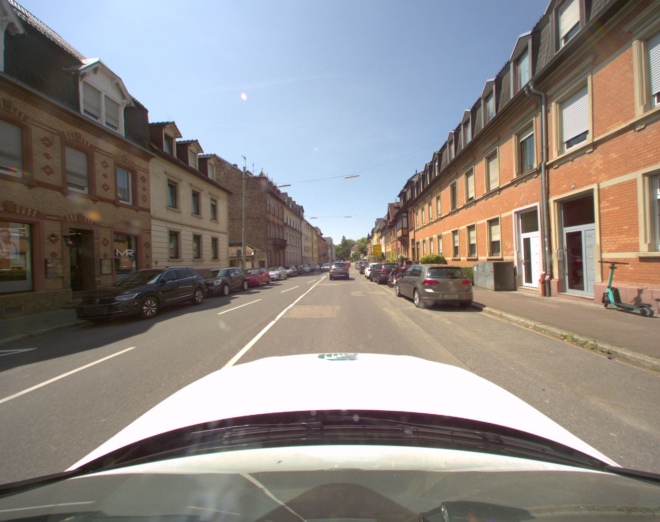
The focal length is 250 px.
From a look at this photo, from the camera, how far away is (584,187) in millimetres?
7487

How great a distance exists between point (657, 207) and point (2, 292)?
19114 mm

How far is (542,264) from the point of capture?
9191 millimetres

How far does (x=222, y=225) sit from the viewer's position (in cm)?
2207

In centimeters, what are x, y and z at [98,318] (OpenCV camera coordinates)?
(-681, 168, 713)

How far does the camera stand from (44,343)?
6.02 meters

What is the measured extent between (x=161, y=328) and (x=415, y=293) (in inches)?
303

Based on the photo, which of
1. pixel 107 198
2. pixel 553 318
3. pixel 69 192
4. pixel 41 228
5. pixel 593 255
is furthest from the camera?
pixel 107 198

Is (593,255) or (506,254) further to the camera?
(506,254)

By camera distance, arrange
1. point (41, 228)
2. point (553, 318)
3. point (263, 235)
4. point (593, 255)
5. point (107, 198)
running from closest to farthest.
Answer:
point (553, 318), point (593, 255), point (41, 228), point (107, 198), point (263, 235)

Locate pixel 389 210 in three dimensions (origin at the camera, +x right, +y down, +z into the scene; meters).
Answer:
(9.30, -8.13, 41.88)

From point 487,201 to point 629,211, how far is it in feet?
22.4

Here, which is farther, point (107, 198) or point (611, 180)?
point (107, 198)

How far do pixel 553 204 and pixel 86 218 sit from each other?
723 inches

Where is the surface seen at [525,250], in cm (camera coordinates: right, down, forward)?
(810, -40, 1049)

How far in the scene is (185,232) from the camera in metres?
17.1

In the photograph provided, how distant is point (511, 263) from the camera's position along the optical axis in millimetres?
10651

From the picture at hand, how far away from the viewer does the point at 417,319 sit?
670cm

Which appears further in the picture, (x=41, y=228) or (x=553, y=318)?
(x=41, y=228)

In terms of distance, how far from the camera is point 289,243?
45.2 meters

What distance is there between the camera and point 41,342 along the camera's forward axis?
6074mm

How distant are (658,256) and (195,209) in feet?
74.3

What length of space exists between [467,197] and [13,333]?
1991 centimetres
